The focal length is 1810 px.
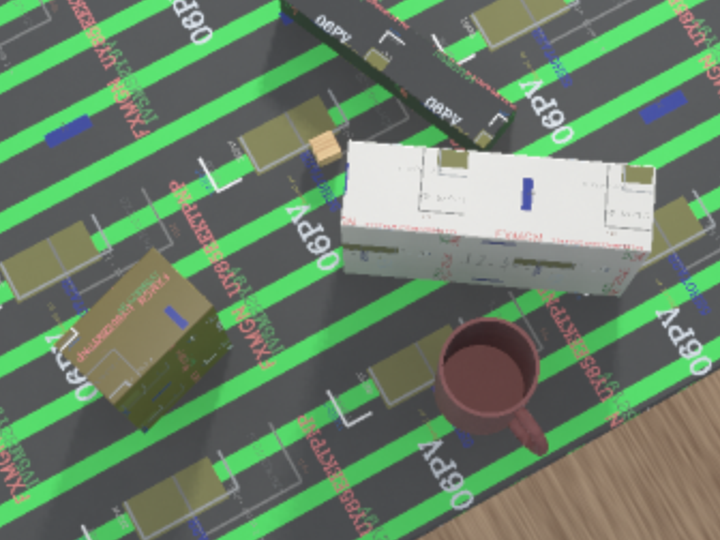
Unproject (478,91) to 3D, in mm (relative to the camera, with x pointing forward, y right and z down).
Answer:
(1445, 95, -143)

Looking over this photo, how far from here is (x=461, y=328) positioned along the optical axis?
133.0cm

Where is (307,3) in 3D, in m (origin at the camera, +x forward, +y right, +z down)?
(1.461, -0.042, -0.216)

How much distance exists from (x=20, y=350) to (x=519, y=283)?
0.40m

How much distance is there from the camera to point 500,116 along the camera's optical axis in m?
1.44

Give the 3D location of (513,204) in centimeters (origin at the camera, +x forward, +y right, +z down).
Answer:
(129.3, 11.0, -4.7)

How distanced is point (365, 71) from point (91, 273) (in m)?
0.28

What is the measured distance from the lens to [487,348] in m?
1.44

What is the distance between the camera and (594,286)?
55.82 inches

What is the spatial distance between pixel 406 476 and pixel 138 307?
0.917ft

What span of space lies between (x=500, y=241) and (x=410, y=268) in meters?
0.14

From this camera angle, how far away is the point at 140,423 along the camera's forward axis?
1.38 meters

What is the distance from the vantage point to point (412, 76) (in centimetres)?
144.8

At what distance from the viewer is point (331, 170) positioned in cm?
147.2

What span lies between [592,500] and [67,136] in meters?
1.09

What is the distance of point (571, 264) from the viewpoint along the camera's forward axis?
1.35 m

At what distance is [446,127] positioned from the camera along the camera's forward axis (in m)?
1.46
